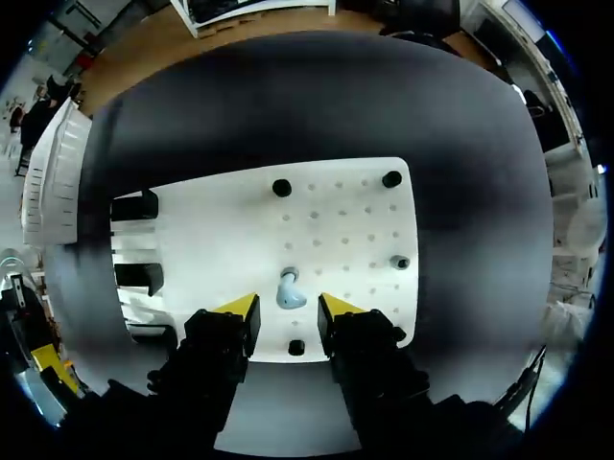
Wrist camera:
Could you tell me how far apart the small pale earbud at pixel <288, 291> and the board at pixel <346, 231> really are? about 6 centimetres
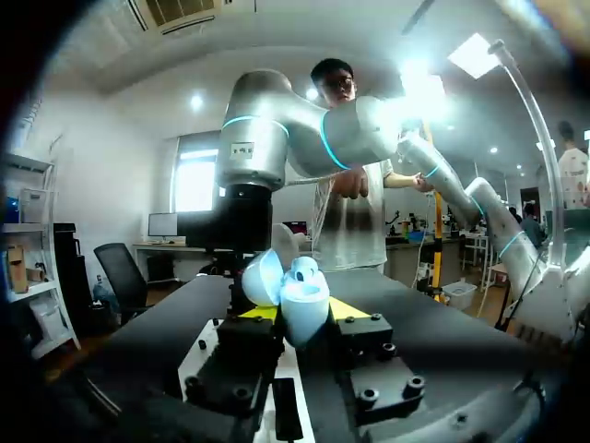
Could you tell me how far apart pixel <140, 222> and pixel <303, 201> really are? about 243 centimetres
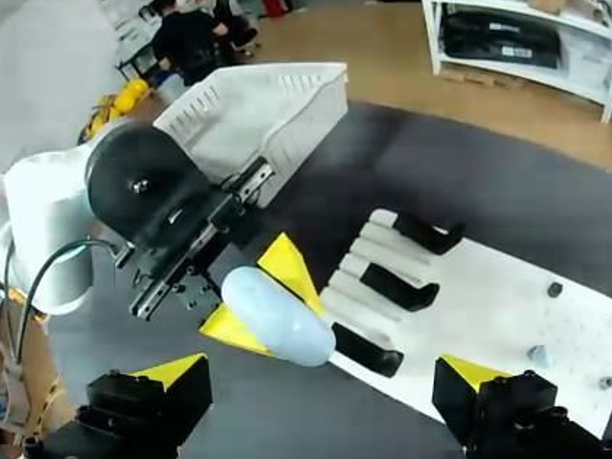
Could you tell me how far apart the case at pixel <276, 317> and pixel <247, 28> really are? about 377 centimetres
